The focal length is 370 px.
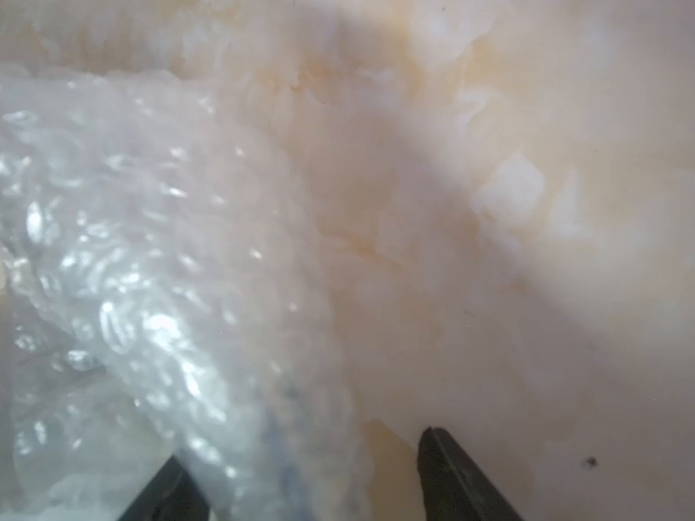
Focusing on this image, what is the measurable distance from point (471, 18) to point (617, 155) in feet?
0.164

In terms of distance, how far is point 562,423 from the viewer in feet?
0.294

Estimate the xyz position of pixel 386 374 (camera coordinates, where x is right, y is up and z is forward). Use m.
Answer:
(0.011, -0.030, 0.108)

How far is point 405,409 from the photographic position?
10.5 cm

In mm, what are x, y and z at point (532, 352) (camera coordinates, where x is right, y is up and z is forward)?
(44, -20, 93)

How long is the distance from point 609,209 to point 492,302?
31 mm

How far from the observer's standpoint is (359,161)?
0.374 ft

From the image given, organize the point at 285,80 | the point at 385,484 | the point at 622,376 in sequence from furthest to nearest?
the point at 285,80 → the point at 385,484 → the point at 622,376

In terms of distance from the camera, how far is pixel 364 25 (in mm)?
115

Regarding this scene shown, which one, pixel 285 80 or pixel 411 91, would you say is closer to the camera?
pixel 411 91

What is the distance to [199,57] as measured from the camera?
0.149 m

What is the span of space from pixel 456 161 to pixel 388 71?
34mm

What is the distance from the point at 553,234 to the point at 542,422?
0.041 meters

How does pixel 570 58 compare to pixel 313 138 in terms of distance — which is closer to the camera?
pixel 570 58

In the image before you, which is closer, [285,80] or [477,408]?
[477,408]

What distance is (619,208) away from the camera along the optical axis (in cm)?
8.7

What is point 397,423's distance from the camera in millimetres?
105

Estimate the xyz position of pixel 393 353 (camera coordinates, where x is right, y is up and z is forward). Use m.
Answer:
(0.013, -0.024, 0.107)

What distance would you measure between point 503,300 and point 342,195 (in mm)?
54

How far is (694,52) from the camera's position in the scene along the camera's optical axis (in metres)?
0.083

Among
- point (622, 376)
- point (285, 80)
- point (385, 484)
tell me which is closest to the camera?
point (622, 376)

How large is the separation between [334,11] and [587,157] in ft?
0.287

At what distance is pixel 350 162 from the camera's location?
0.115 meters
